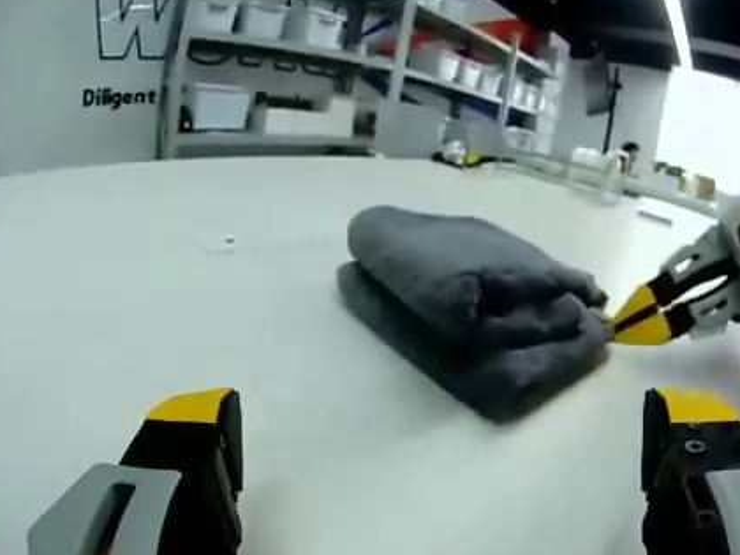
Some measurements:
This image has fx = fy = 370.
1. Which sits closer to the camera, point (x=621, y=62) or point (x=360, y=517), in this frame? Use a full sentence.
Measured from the camera, the closer of point (x=621, y=62) and point (x=360, y=517) is point (x=360, y=517).
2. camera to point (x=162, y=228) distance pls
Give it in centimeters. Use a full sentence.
The distance from the camera to point (x=162, y=228) comes out to 39.5 cm.
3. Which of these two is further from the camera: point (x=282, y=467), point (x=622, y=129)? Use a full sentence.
Of point (x=282, y=467) and point (x=622, y=129), the more remote from the camera is point (x=622, y=129).
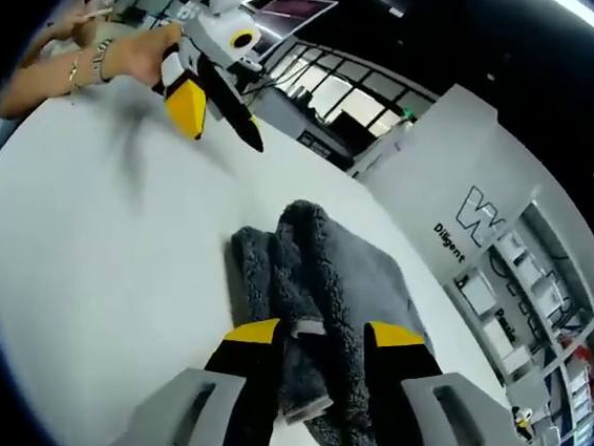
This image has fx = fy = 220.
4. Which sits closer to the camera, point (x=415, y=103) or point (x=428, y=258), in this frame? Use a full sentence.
Measured from the camera, the closer of point (x=415, y=103) and point (x=428, y=258) is point (x=428, y=258).
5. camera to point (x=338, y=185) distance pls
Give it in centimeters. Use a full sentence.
The distance from the camera to point (x=338, y=185) comes out to 68.2 cm.
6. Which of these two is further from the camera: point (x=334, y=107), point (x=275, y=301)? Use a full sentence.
Of point (x=334, y=107) and point (x=275, y=301), the more remote from the camera is point (x=334, y=107).
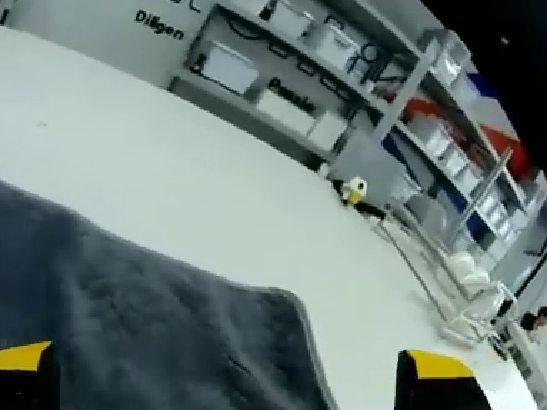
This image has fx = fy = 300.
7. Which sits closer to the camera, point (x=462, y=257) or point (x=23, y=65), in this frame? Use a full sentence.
Measured from the camera, the closer of point (x=462, y=257) and point (x=23, y=65) is point (x=23, y=65).
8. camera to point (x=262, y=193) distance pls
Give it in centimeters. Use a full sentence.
The distance from the camera to point (x=262, y=193) comes out to 58.3 cm.
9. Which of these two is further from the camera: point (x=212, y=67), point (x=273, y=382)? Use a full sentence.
Of point (x=212, y=67) and point (x=273, y=382), the more remote from the camera is point (x=212, y=67).
